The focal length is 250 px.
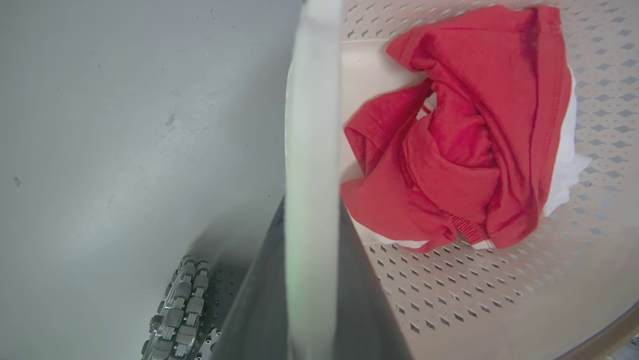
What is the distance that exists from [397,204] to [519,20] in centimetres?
18.7

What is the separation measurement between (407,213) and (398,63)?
0.504 ft

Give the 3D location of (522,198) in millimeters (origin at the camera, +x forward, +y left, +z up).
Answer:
(216, -182, -23)

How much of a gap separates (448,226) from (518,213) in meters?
0.064

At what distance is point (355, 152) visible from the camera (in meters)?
0.255

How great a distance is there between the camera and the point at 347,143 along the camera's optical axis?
25.2cm

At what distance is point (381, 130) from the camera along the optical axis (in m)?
0.245

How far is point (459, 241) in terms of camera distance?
0.864 ft

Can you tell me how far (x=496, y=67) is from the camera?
0.661 feet

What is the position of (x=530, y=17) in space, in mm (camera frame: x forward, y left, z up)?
(196, -177, 129)

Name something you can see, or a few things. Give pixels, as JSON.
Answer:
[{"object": "white side handle", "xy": [312, 100]}]

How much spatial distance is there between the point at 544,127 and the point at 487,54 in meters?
0.077

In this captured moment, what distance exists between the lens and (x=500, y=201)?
0.220m

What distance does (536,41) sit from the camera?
19.4cm

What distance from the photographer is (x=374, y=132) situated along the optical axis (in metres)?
0.245
